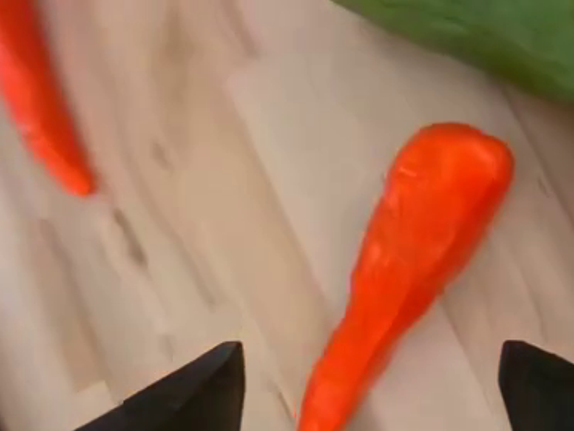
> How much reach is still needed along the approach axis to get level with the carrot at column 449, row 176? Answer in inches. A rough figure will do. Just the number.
2
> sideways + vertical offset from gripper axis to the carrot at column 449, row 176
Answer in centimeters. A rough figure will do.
3 to the right / 3 up
